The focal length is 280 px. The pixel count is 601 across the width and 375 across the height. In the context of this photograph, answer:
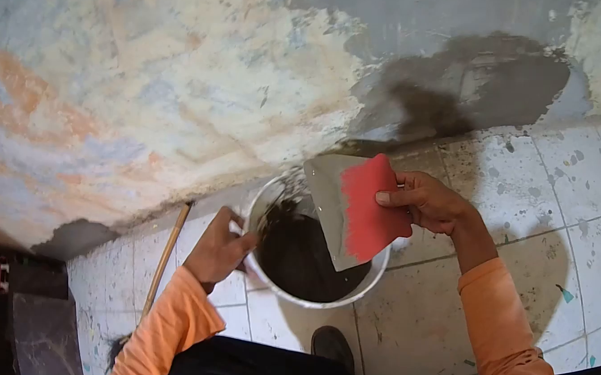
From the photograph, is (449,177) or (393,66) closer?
(393,66)

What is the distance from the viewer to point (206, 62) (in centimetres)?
40.8

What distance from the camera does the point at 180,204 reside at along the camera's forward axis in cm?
92.6

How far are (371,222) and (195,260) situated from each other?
0.255 meters

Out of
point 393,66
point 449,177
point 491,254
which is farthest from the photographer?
point 449,177

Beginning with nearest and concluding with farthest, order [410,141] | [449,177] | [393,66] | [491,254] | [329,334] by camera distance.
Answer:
[491,254] → [393,66] → [329,334] → [449,177] → [410,141]

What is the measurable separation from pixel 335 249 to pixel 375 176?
128mm

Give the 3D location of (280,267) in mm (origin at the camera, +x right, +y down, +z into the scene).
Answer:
(-49, 186, 630)

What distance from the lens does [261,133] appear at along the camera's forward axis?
62.4cm

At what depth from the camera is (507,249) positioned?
508 millimetres

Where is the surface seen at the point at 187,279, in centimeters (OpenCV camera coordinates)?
(-14.3, 10.7, 30.6)

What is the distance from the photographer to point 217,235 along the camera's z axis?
0.366 metres

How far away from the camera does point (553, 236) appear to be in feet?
1.529

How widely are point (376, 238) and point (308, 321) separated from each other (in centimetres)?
35.4

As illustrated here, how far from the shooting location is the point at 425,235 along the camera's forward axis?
0.602m

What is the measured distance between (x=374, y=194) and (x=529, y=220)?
0.463 m

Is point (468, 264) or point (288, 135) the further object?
point (288, 135)

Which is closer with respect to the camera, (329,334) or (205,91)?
(205,91)

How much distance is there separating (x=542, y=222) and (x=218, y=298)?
36.60 inches

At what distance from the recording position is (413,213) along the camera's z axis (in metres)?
0.407

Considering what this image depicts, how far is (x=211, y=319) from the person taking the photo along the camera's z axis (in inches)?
12.19

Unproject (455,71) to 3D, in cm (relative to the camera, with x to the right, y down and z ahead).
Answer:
(29.1, -24.3, 45.0)

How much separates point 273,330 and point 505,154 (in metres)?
0.796
